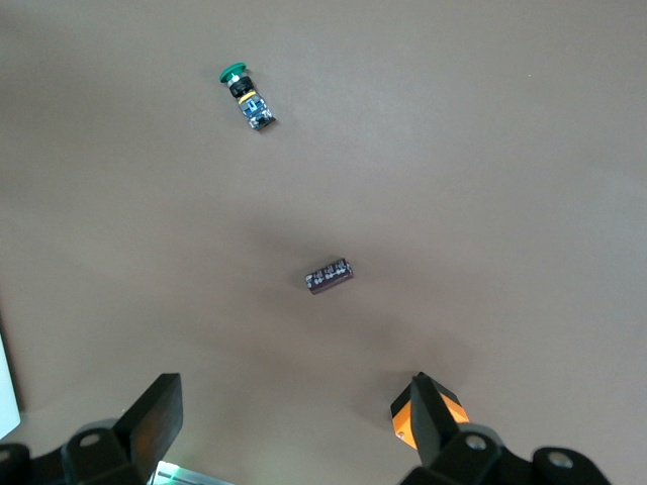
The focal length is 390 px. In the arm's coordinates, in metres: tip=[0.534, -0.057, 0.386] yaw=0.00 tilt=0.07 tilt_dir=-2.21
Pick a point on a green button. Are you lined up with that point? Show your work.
Green button: pixel (247, 98)
Going straight down, the gripper lands at: (327, 238)
Offset right in the picture ~ -0.097 m
Offset up in the picture ~ 0.182 m
Picture right, in the arm's axes = (cos(yaw), sin(yaw)) = (cos(0.00), sin(0.00)) = (1.000, 0.000)
Picture up, in the arm's axes = (-sin(yaw), cos(yaw)) = (0.000, 1.000)
Move = offset right * picture right + offset up * picture up = -0.097 * (1.000, 0.000) + 0.182 * (0.000, 1.000) = (-0.097, 0.182) m
Target = tip + move = (0.534, -0.057) + (-0.097, 0.182) = (0.437, 0.125) m
Length of the move = sqrt((-0.097)**2 + 0.182**2) = 0.206 m
Lined up (within 0.02 m)? 0.206 >= 0.02, so no
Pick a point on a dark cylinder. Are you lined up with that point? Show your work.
Dark cylinder: pixel (330, 276)
Going straight down, the gripper lands at: (327, 238)
Offset right in the picture ~ 0.004 m
Offset up in the picture ~ -0.049 m
Picture right, in the arm's axes = (cos(yaw), sin(yaw)) = (cos(0.00), sin(0.00)) = (1.000, 0.000)
Picture up, in the arm's axes = (-sin(yaw), cos(yaw)) = (0.000, 1.000)
Move = offset right * picture right + offset up * picture up = 0.004 * (1.000, 0.000) + (-0.049) * (0.000, 1.000) = (0.004, -0.049) m
Target = tip + move = (0.534, -0.057) + (0.004, -0.049) = (0.538, -0.106) m
Length of the move = sqrt(0.004**2 + (-0.049)**2) = 0.049 m
Lined up (within 0.02 m)? 0.049 >= 0.02, so no
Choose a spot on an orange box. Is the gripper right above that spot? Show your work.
Orange box: pixel (401, 423)
Going straight down, the gripper lands at: (327, 238)
Offset right in the picture ~ 0.103 m
Offset up in the picture ~ -0.256 m
Picture right, in the arm's axes = (cos(yaw), sin(yaw)) = (cos(0.00), sin(0.00)) = (1.000, 0.000)
Picture up, in the arm's axes = (-sin(yaw), cos(yaw)) = (0.000, 1.000)
Move = offset right * picture right + offset up * picture up = 0.103 * (1.000, 0.000) + (-0.256) * (0.000, 1.000) = (0.103, -0.256) m
Target = tip + move = (0.534, -0.057) + (0.103, -0.256) = (0.637, -0.313) m
Length of the move = sqrt(0.103**2 + (-0.256)**2) = 0.276 m
Lined up (within 0.02 m)? 0.276 >= 0.02, so no
